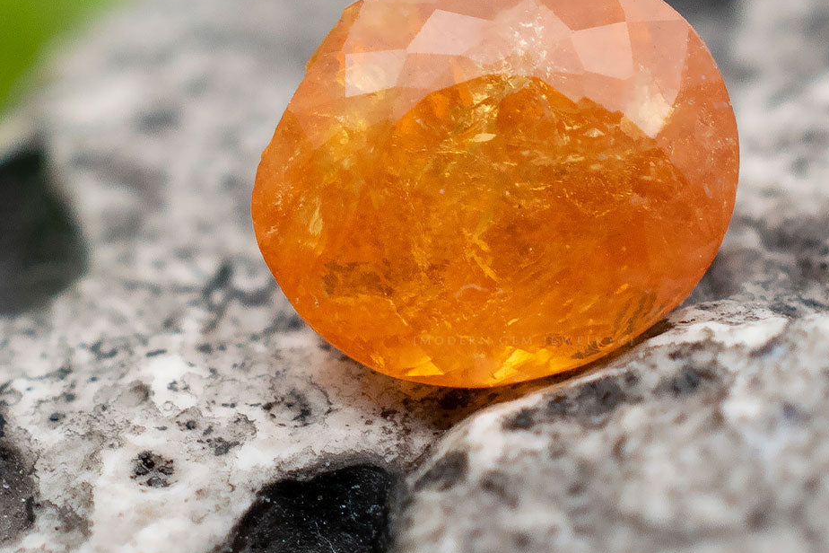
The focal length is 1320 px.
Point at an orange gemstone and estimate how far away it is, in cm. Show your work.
Pixel: (496, 173)
Opposite edges: (267, 258), (725, 88)
Span in the image = sqrt((725 - 267)**2 + (258 - 88)**2) = 489 px
Actual span ~ 1.0 cm
Depth = focal length * actual span / span in the image = 1320 * 1.0 / 489 = 2.7 cm
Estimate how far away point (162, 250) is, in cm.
3.6
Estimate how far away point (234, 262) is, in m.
0.04
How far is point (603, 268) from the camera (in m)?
0.03
